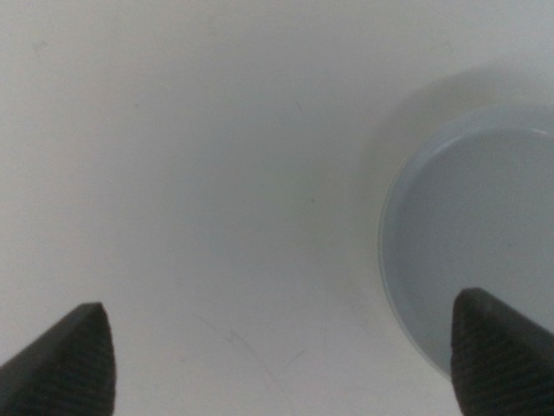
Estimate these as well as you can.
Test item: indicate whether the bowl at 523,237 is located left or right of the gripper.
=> right
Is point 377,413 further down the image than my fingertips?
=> yes
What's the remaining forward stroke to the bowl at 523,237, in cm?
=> 22.4
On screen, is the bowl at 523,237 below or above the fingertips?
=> above
